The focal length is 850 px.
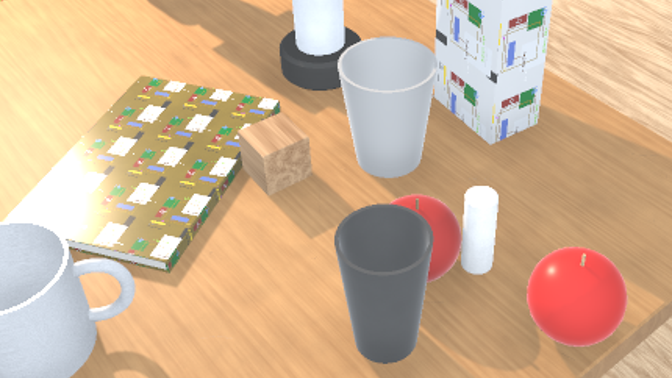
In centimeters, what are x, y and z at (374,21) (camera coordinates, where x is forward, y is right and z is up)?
(99.4, 4.5, 19.9)

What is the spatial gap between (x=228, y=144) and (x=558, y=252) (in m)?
0.340

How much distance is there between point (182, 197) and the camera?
76.4 cm

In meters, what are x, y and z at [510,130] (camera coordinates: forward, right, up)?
(0.817, 0.171, 0.057)

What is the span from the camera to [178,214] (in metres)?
0.748

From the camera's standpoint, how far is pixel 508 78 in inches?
30.33

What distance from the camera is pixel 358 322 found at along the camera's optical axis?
2.004 feet

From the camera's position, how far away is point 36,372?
625mm

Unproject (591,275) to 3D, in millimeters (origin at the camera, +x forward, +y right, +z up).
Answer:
(598, 183, -62)

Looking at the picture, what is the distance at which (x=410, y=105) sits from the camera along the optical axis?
722 mm

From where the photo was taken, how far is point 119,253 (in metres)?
0.726

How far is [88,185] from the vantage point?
2.570 feet

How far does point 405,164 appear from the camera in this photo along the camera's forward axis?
2.554 feet
